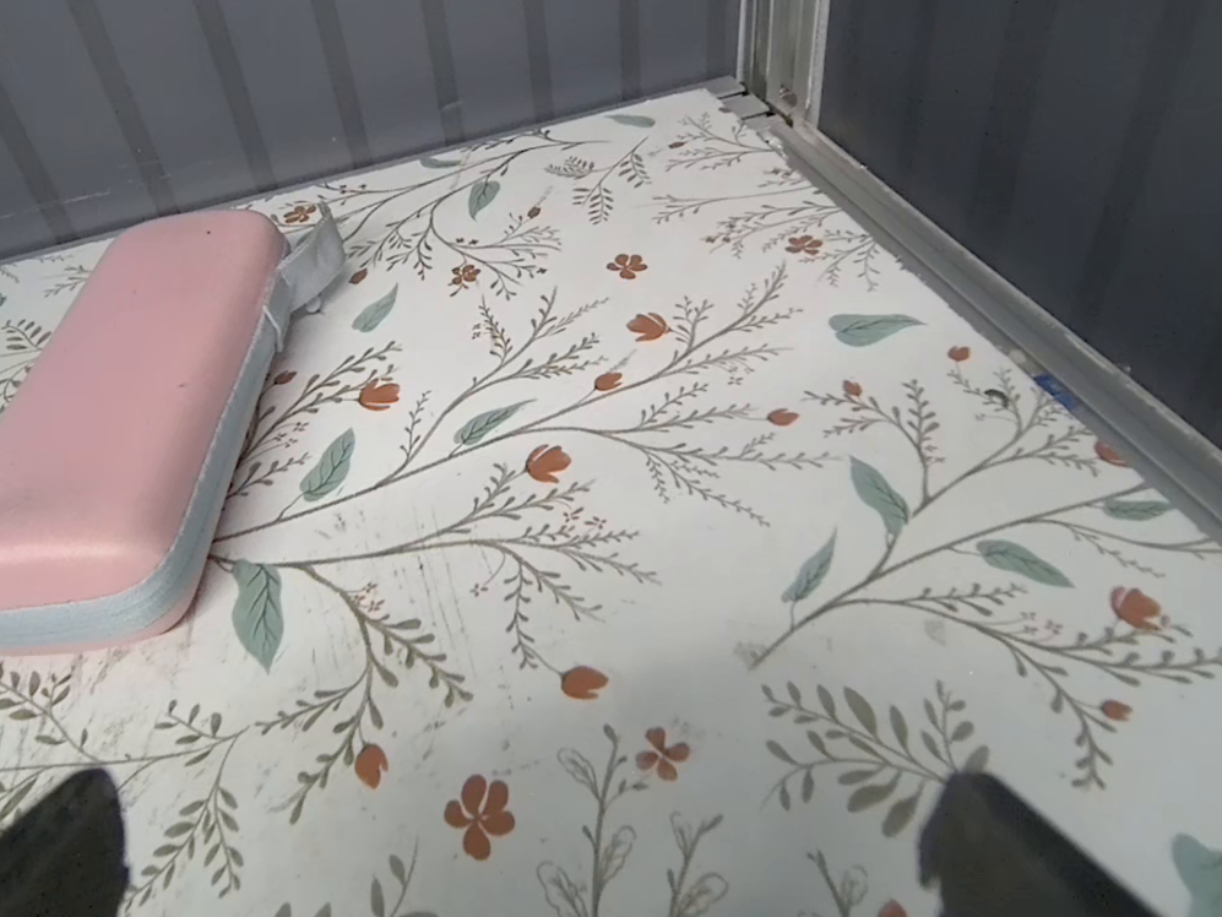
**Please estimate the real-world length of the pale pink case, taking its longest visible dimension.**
Approximately 17.2 centimetres.

